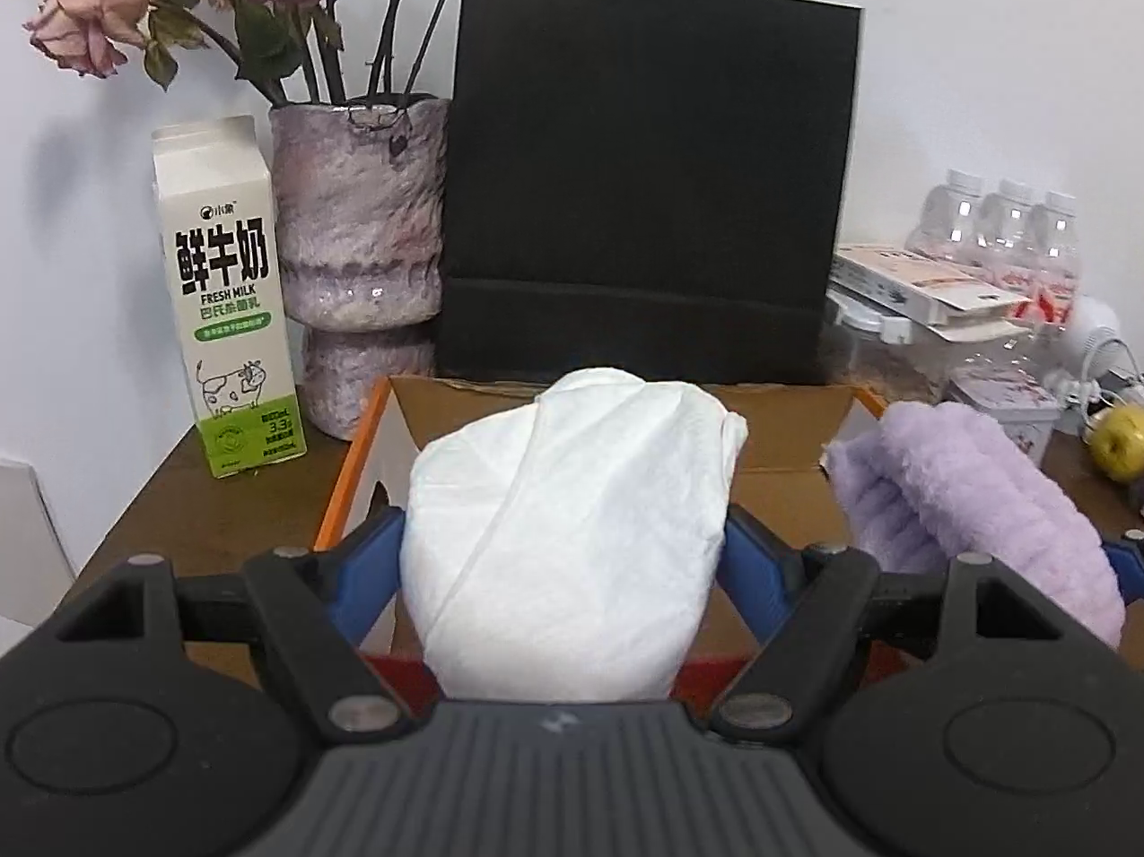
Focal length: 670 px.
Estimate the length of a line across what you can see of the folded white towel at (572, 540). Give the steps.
True size ≈ 6.6 cm
Opposite edges: (405, 509), (716, 568)
Size in pixels = √((716 - 405)² + (568 - 509)²) = 317 px
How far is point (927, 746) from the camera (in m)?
0.049
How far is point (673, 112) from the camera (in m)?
0.385
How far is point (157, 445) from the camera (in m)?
0.610
